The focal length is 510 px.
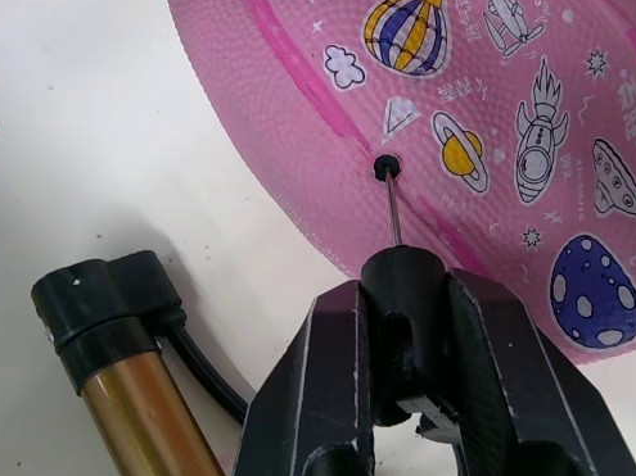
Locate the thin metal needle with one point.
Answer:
(392,209)

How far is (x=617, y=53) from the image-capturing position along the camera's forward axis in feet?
0.28

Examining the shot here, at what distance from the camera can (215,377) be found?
198 millimetres

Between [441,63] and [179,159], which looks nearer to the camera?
[441,63]

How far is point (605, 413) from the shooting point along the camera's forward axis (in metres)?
0.06

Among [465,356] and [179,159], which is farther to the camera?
[179,159]

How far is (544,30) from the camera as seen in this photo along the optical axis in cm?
9.9

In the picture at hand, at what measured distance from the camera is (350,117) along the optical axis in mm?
118

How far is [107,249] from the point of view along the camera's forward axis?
0.22 m

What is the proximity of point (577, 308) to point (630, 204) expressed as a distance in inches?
0.99

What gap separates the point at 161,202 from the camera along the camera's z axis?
222 millimetres

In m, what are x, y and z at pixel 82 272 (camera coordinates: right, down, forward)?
(-0.085, 0.013, 0.188)

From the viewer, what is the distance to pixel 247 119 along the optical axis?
13.4cm

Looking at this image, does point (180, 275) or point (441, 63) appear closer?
point (441, 63)

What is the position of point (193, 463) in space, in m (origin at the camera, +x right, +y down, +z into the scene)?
(-0.041, 0.075, 0.166)

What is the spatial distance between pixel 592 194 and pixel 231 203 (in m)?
0.15

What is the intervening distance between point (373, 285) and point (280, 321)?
11.6 centimetres

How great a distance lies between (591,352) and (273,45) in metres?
0.10
